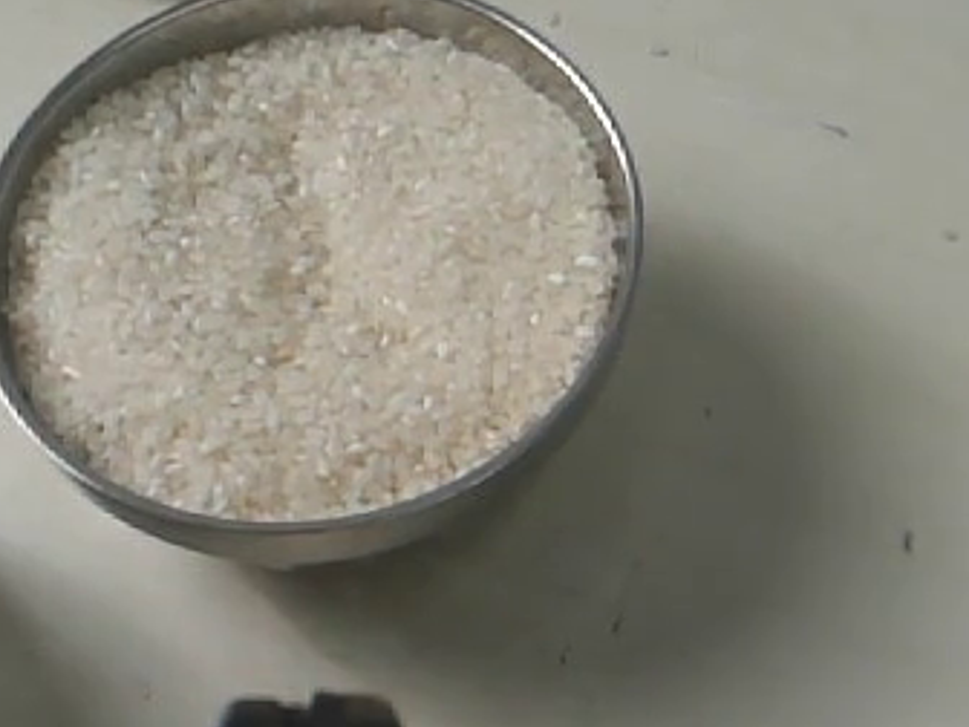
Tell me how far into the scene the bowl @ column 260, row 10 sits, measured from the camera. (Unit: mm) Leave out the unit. 326
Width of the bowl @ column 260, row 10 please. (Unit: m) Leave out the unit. 0.137
